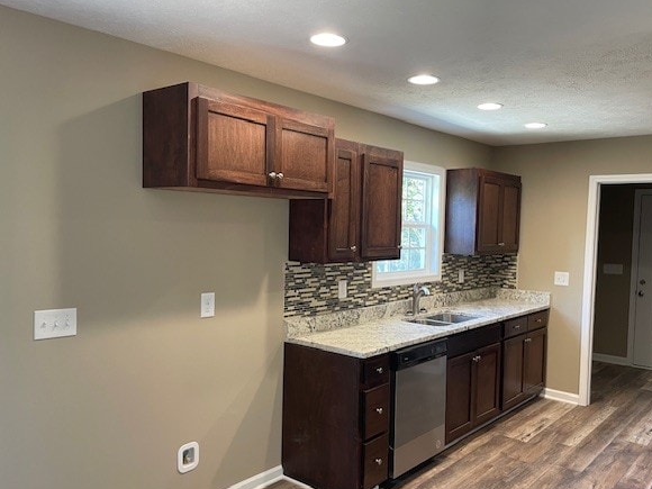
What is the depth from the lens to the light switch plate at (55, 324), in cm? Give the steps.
Edges: (33, 325), (77, 321)
Actual span parallel to the image plane ≈ 18.5 cm
Span in pixels = sqrt((77 - 33)^2 + (325 - 321)^2) = 44 px
Focal length ≈ 560 px
Distance from the camera = focal length * actual span / span in pixels = 560 * 18.5 / 44 = 235.5 cm
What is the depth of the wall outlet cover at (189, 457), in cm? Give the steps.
Edges: (188, 442), (188, 472)
Actual span parallel to the image plane ≈ 15.4 cm
Span in pixels = 472 - 442 = 30 px
Distance from the camera = focal length * actual span / span in pixels = 560 * 15.4 / 30 = 287.5 cm
